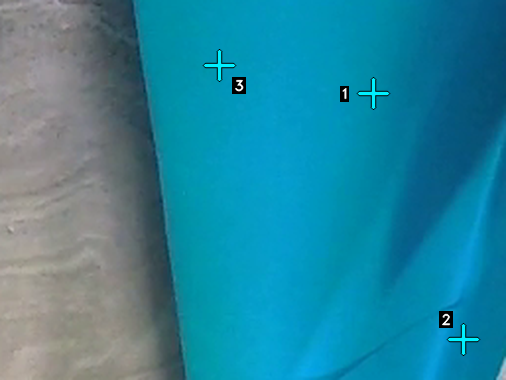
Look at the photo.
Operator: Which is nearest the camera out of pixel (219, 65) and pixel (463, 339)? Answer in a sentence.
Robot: I'd say pixel (219, 65).
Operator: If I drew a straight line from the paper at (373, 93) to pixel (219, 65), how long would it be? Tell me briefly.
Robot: Best guess: 2.4 cm.
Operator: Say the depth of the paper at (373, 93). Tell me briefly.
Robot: Roughly 10.3 cm.
